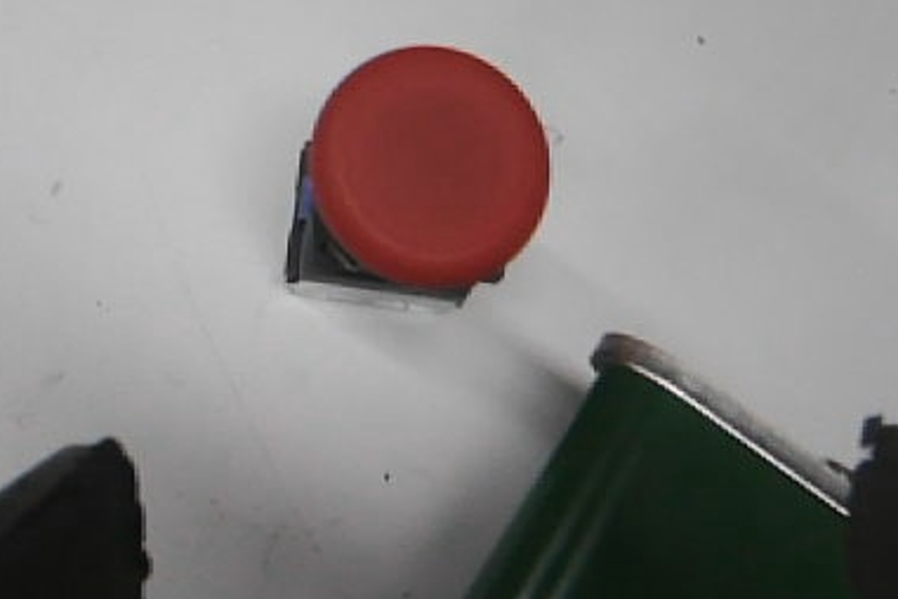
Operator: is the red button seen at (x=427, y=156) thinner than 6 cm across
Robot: Yes.
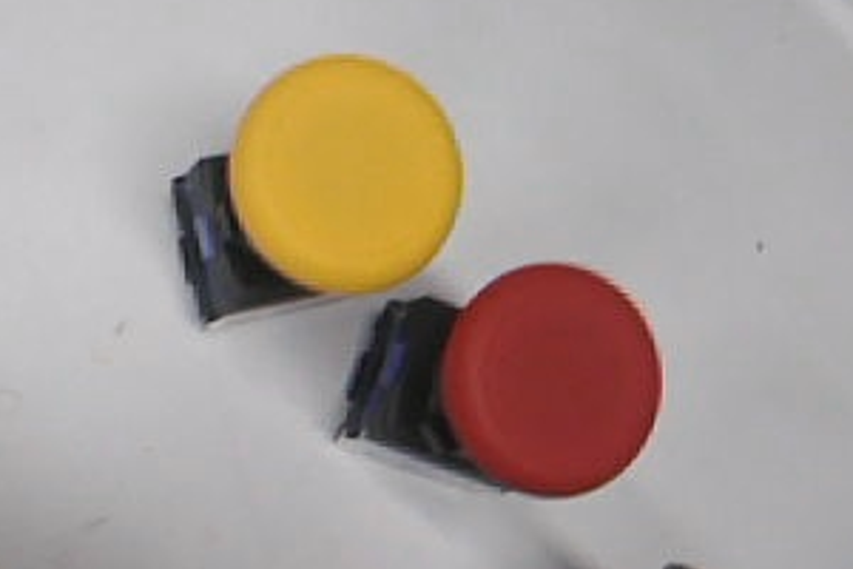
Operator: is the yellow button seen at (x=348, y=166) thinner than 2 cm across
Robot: No.
